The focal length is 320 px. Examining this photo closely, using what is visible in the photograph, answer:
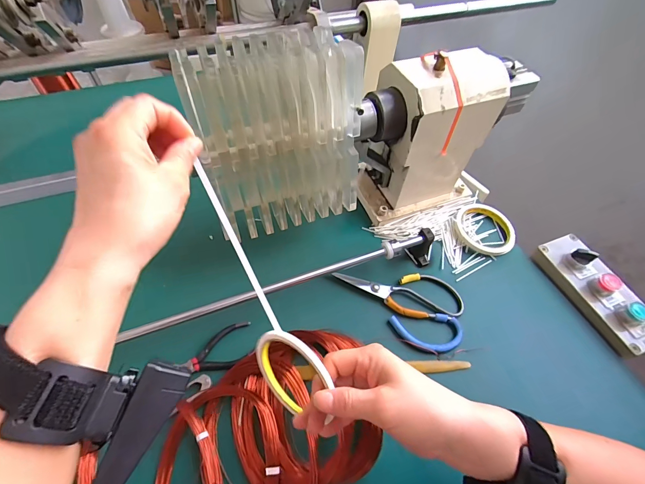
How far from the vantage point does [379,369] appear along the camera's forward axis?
0.802 feet

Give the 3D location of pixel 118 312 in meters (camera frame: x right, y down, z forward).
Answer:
(-0.120, 0.042, 0.189)

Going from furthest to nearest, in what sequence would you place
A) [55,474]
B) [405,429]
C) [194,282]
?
[194,282] → [405,429] → [55,474]

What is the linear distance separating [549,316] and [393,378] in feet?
1.116

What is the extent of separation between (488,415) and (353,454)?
0.156m

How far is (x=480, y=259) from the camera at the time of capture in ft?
1.619

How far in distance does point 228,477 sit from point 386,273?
299 mm

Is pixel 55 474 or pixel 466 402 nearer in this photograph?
pixel 55 474

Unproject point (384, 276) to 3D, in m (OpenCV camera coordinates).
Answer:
(0.088, 0.049, 0.454)

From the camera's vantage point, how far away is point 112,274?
0.177m

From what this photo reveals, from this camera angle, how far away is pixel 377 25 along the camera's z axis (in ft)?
1.516

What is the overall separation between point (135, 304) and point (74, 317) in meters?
0.196

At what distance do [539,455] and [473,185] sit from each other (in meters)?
0.564

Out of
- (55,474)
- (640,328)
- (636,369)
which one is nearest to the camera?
(55,474)

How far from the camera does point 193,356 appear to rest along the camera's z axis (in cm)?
37.7

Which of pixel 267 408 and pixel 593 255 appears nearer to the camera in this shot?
pixel 267 408

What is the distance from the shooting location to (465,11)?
0.509 m

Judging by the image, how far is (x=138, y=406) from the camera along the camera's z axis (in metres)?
0.191

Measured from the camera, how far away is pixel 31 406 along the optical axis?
15.1cm

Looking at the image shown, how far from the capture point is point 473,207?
0.530 meters

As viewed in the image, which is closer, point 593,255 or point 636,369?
point 593,255

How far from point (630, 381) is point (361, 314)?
0.336 meters

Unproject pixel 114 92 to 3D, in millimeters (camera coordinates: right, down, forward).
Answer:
(-463, -333, 715)
